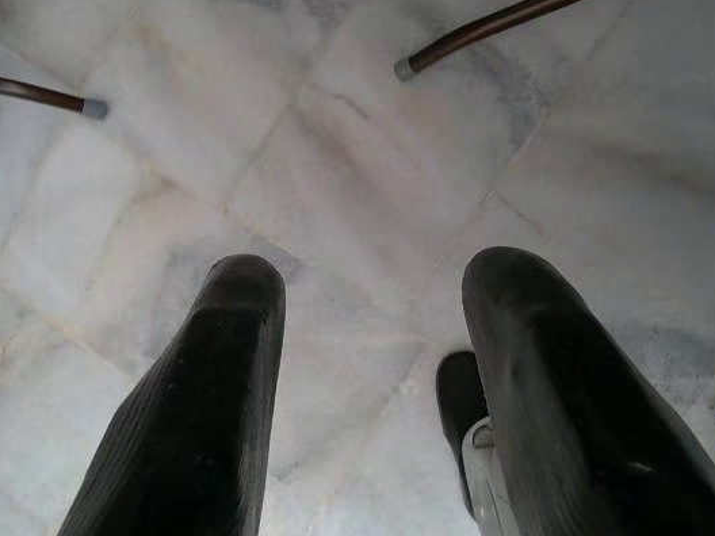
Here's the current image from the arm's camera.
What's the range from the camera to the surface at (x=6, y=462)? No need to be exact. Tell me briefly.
Maybe 736 millimetres.
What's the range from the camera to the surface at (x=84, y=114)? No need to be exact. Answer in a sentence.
Its depth is about 753 millimetres.
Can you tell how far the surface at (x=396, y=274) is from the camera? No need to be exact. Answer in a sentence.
The surface at (x=396, y=274) sits about 679 millimetres away.
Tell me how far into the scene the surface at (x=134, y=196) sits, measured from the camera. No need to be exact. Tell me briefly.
730 millimetres, roughly.
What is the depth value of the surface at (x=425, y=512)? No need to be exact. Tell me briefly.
About 656 millimetres.
